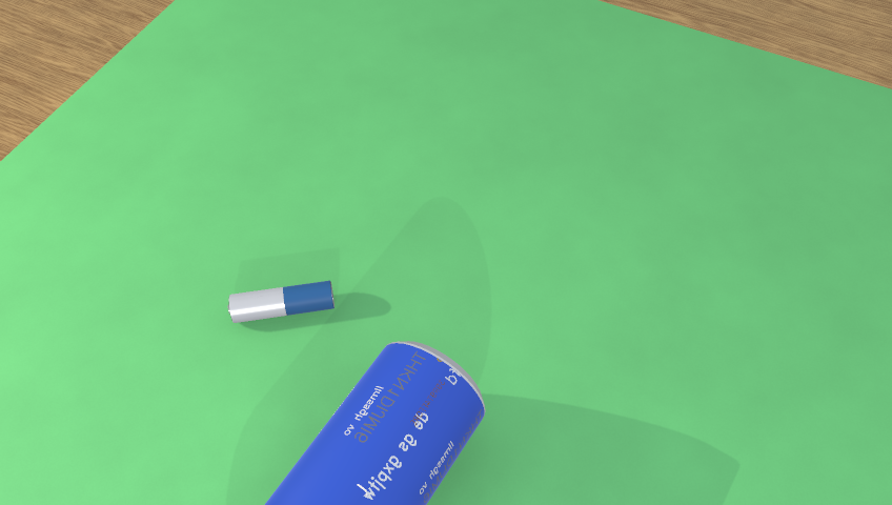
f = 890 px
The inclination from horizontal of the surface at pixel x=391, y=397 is 6°.
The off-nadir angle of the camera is 36°.
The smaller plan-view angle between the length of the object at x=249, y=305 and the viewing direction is 81°.
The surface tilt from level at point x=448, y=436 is 59°.
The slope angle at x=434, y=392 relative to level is 23°.
